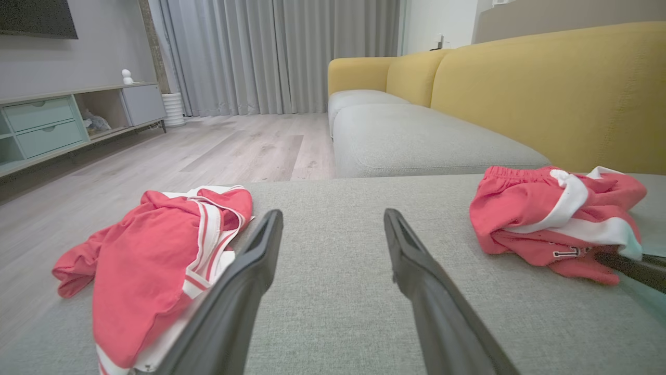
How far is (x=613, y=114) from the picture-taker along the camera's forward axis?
1.876ft

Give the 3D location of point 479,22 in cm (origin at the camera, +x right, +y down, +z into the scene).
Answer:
(94.0, -113.4, 158.3)

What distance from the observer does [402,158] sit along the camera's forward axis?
26.26 inches

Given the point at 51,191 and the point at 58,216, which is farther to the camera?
the point at 51,191

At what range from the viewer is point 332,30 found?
3276mm

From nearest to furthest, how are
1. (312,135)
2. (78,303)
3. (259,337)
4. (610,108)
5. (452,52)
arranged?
1. (259,337)
2. (78,303)
3. (610,108)
4. (452,52)
5. (312,135)

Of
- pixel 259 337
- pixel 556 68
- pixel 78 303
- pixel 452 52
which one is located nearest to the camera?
pixel 259 337

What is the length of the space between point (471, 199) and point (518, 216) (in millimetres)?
137

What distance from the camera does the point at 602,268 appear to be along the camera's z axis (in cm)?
22.0

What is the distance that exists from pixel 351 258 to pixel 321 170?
4.521ft

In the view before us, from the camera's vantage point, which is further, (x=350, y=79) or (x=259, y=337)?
(x=350, y=79)

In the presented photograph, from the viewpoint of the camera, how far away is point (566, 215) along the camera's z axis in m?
0.217

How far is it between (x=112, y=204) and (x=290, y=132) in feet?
5.377

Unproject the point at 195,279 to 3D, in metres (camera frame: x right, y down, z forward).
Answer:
(-0.113, 0.066, 0.207)

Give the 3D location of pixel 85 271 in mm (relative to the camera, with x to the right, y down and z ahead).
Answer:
(-258, 75, 253)

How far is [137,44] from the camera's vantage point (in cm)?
261.3

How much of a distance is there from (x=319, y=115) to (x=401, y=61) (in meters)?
1.472

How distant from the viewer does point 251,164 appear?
67.66 inches

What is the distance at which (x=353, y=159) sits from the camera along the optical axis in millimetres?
751

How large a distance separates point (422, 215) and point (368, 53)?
3.696 meters

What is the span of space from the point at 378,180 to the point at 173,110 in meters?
3.233

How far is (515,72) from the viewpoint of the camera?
876 millimetres
